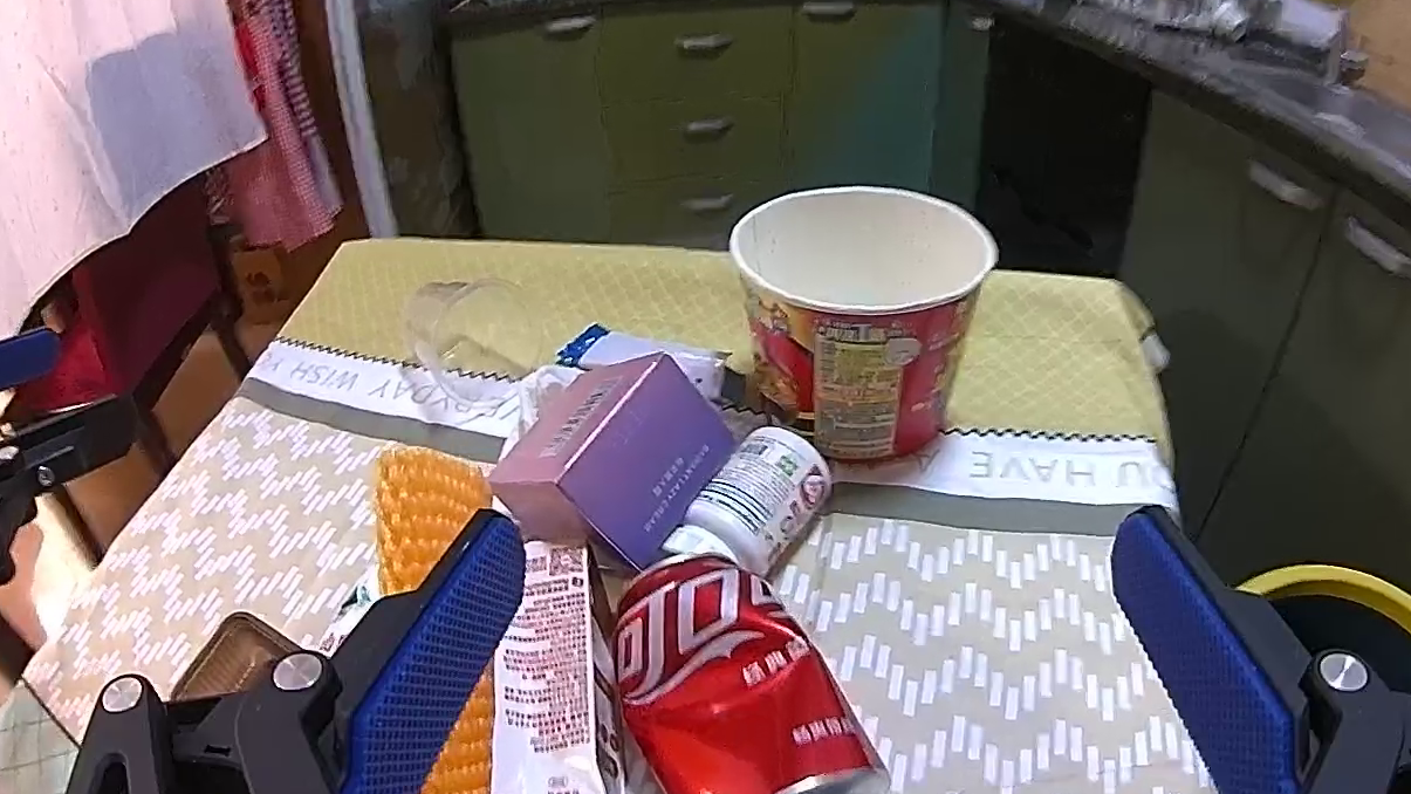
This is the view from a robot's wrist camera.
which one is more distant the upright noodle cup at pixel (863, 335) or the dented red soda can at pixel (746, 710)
The upright noodle cup is the more distant one.
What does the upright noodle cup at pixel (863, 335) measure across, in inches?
4.4 in, roughly.
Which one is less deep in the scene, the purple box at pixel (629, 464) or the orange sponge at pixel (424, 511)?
The orange sponge is the nearer one.
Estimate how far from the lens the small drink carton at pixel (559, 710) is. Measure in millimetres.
Roughly 202 mm.
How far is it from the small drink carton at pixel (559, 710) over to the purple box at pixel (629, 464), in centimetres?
Looks like 10.2 cm.
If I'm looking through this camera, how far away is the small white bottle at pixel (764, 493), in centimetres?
Roughly 30.0 cm.
